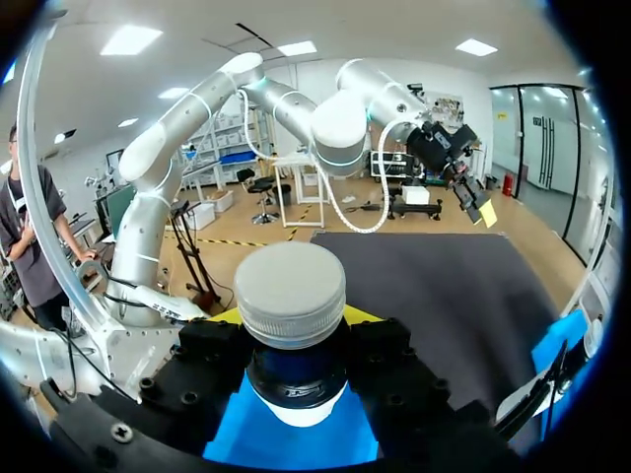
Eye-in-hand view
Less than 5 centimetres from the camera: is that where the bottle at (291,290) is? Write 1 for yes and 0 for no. 0
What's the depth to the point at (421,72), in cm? Seen from the camera, the point at (421,72) lies at a depth of 271.8 centimetres.
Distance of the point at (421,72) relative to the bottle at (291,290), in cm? In the real scene, the bottle at (291,290) and the point at (421,72) are separated by 472.0 centimetres, point to point.
